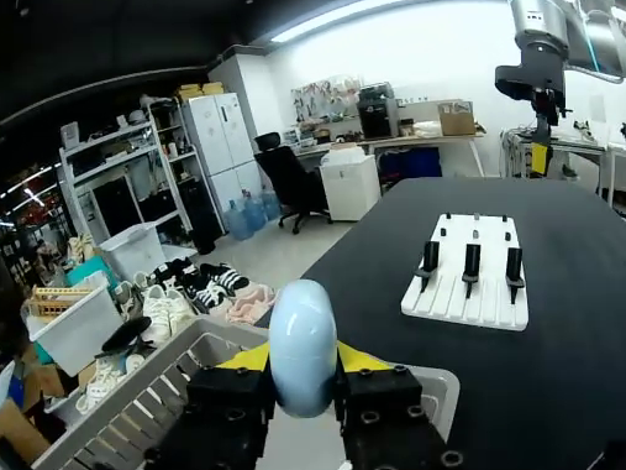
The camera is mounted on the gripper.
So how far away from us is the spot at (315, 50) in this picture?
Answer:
309.2 cm
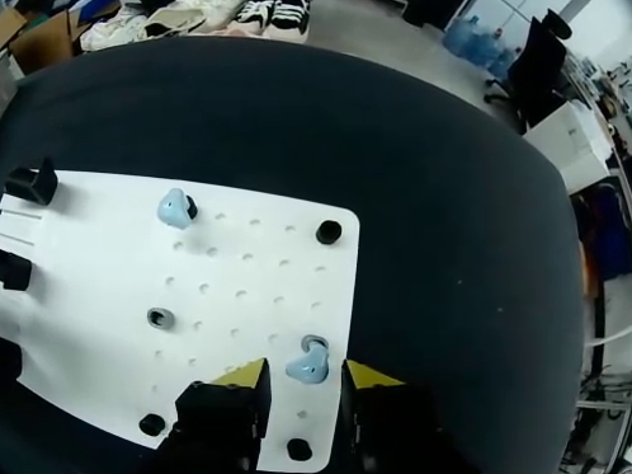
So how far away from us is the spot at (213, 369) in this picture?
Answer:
11.7 cm
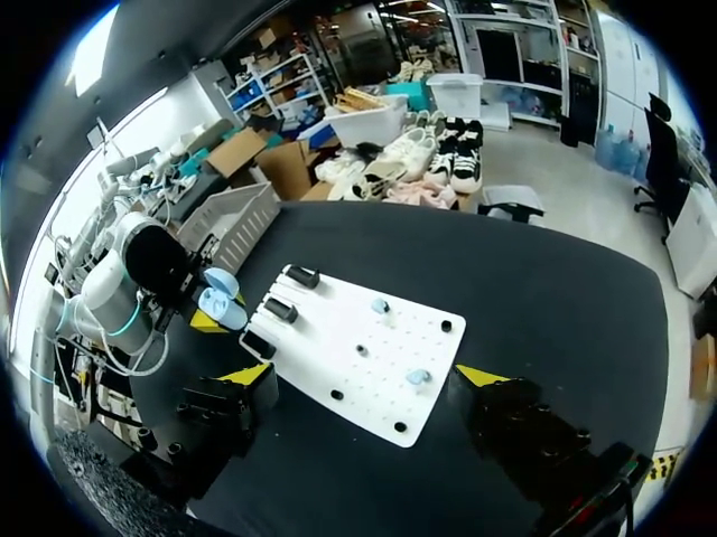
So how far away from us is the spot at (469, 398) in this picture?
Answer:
7.6 cm
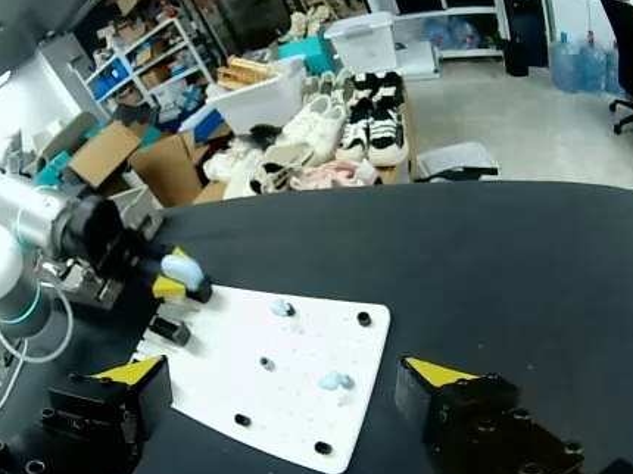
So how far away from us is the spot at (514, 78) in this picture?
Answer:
201.6 cm
